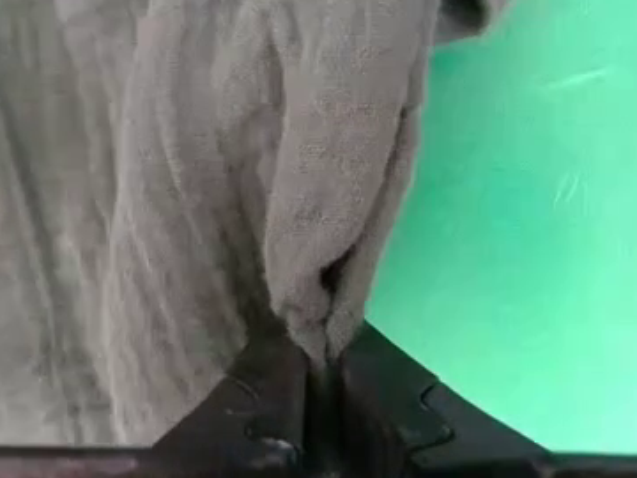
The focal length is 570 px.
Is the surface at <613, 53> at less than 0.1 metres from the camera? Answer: No
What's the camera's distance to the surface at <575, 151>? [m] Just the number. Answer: 0.143
